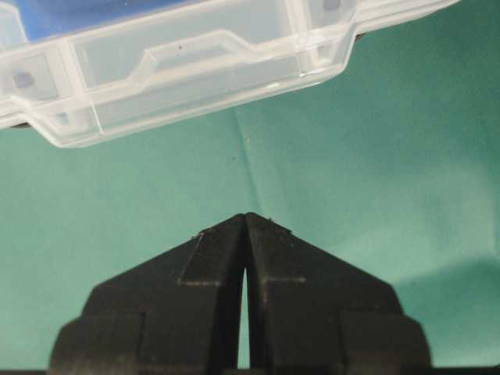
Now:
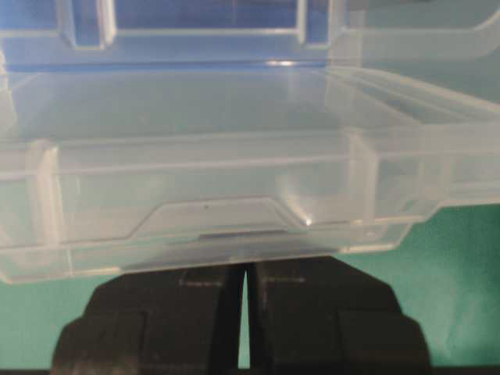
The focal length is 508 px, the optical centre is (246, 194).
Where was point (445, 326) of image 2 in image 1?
[471, 193]
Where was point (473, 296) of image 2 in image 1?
[491, 157]
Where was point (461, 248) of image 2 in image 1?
[467, 113]
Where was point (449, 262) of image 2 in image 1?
[459, 129]
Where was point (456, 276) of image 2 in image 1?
[469, 142]
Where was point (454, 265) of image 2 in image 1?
[464, 131]
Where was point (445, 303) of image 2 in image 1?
[465, 171]
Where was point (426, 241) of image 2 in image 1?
[430, 113]
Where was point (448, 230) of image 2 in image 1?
[449, 97]
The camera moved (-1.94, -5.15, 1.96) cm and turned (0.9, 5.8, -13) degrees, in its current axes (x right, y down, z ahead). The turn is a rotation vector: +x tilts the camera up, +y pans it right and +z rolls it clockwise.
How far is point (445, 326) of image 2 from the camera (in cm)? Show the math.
Match in image 1: (471, 193)
Lens distortion: small
With the camera's turn undone = (471, 193) rotated by (-0.9, -5.8, 13) degrees = (406, 244)
Disparity in y = 244 − 326 = -82 px
Pixels from centre = 244 − 194 = 50 px
Depth = (focal length × move down − pixels from centre × move ahead) / disparity = (508 × (-5.15) − 50 × 1.96) / (-82) = (-2616.2 − 98) / (-82) = -2714.2 / (-82) = 33.1 cm
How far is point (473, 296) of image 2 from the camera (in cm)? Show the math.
Match in image 1: (491, 157)
Lens distortion: small
With the camera's turn undone = (491, 157) rotated by (-0.9, -5.8, 13) degrees = (432, 214)
Disparity in y = 214 − 296 = -82 px
Pixels from centre = 214 − 194 = 20 px
Depth = (focal length × move down − pixels from centre × move ahead) / disparity = (508 × (-5.15) − 20 × 1.96) / (-82) = (-2616.2 − 39.2) / (-82) = -2655.4 / (-82) = 32.4 cm
